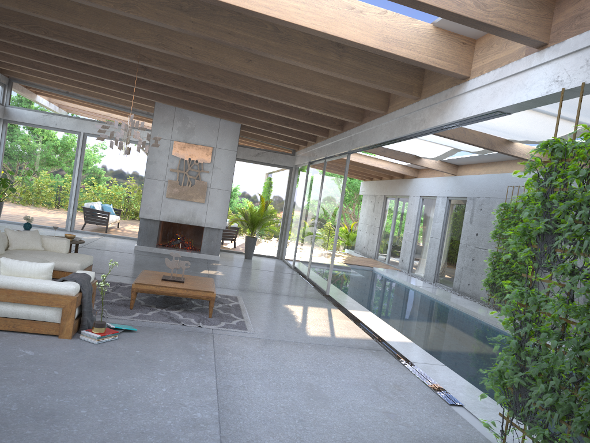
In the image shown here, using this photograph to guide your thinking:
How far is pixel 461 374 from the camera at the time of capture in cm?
604

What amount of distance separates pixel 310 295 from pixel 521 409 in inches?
235

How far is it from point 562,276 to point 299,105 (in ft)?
18.7

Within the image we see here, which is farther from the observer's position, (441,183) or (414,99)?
(441,183)

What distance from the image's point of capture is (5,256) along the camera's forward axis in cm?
700

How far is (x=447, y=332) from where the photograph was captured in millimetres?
8324

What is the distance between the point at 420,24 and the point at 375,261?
14.4 metres

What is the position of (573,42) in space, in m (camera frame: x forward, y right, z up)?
(3.67, 2.00, 1.29)

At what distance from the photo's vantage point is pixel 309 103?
839cm

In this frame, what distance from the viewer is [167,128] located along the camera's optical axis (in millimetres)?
12002

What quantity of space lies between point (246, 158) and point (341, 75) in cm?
858

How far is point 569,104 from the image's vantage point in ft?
21.7

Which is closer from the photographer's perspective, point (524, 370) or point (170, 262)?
point (524, 370)

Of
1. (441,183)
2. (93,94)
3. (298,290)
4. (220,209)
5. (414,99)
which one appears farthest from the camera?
(441,183)

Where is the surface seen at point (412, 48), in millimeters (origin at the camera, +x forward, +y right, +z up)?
(4980, 1143, 1682)

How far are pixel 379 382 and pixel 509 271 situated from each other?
22.1 ft

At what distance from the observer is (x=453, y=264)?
1365 centimetres

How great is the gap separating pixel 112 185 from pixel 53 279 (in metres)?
6.84

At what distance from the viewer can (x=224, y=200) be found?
12341mm

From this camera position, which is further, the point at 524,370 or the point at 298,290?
the point at 298,290

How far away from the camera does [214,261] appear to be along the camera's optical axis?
12233mm

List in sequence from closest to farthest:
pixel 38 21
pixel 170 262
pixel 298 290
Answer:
pixel 170 262 → pixel 38 21 → pixel 298 290

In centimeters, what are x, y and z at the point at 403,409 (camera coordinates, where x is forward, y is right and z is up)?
(445, 94, -163)
